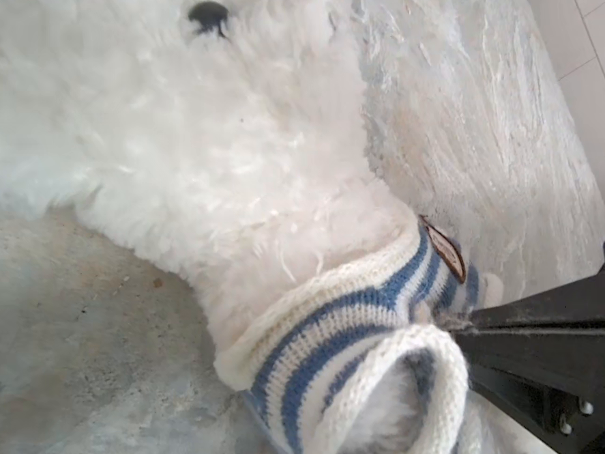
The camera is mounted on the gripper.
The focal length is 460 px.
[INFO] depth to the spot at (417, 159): 34.4 cm
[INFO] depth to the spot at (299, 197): 15.9 cm
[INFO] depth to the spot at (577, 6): 63.5 cm
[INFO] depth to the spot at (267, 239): 15.5 cm
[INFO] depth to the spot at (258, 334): 14.6 cm
